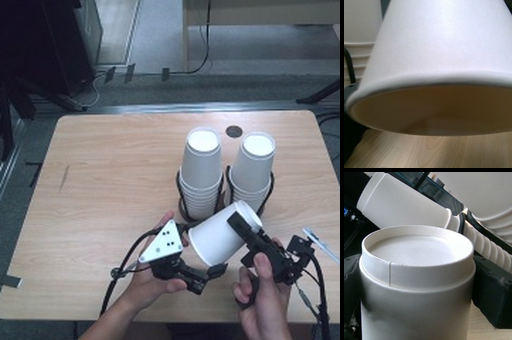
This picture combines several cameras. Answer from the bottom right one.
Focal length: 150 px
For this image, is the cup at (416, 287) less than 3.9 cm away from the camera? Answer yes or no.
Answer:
no
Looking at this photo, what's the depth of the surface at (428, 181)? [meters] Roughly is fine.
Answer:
1.82 m
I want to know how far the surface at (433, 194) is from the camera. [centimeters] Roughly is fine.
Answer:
178 cm
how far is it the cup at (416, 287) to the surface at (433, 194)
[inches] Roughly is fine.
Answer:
73 in
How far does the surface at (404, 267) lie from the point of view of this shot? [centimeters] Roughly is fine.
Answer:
6 cm
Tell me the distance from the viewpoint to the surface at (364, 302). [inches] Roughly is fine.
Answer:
3 in
